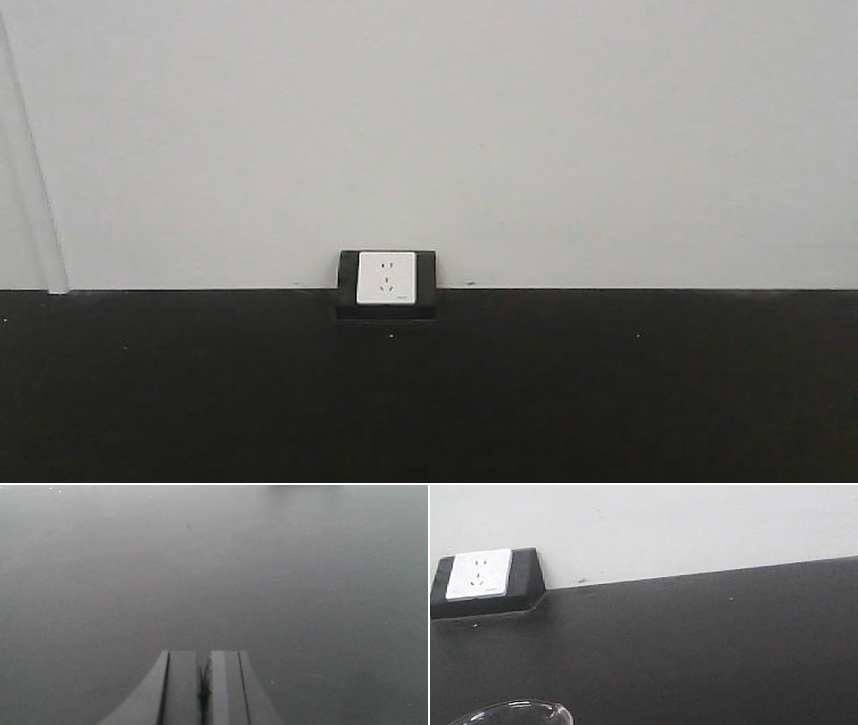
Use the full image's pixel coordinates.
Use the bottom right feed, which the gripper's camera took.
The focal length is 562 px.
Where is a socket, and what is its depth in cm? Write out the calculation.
Pixel: (482, 578)
Endpoints: (431, 587), (542, 577)
Size in the image = √((542 - 431)² + (587 - 577)²) = 111 px
True size ≈ 15.2 cm
Distance = focal length × true size / size in the image = 562 × 15.2 / 111 = 77.0 cm
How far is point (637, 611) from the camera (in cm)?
71.6
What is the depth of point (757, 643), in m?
0.58
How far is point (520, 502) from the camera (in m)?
0.80
